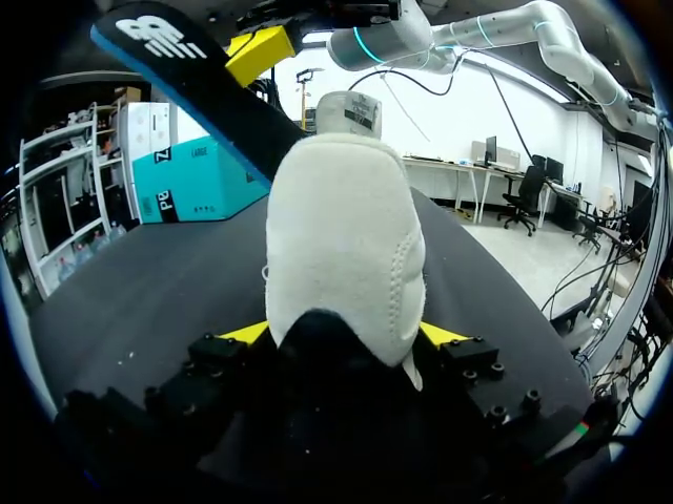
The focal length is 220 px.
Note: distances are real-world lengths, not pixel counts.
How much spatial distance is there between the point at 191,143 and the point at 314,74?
2378mm

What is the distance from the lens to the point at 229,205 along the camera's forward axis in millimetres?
366

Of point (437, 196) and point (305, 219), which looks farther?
point (437, 196)

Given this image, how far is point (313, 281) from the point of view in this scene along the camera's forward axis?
67 millimetres

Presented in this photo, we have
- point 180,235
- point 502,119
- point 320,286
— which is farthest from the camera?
point 502,119

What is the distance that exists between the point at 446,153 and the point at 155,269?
134.78 inches

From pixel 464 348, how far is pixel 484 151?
3.631m

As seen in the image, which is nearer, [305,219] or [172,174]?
[305,219]

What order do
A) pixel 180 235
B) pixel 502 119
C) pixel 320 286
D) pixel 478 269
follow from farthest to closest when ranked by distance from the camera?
pixel 502 119 > pixel 180 235 > pixel 478 269 > pixel 320 286

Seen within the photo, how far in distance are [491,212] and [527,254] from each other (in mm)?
1413

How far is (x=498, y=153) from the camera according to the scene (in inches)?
101.87

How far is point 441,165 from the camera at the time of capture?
93.37 inches

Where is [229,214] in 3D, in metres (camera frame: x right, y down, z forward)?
(-0.206, -0.059, 0.369)

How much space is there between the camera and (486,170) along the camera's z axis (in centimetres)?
230.1

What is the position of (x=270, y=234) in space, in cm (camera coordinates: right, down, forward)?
(-2.4, -0.4, 7.4)

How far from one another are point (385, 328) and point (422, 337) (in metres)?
0.034

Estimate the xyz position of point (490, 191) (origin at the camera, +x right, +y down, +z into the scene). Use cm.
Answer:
(234.5, -86.9, 284.7)

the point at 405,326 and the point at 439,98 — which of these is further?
the point at 439,98

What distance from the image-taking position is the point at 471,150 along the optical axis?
2.696m

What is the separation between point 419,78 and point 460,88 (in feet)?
2.140

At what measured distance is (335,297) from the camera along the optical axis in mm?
67

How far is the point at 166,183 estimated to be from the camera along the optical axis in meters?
0.327

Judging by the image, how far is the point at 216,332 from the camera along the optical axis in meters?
0.136
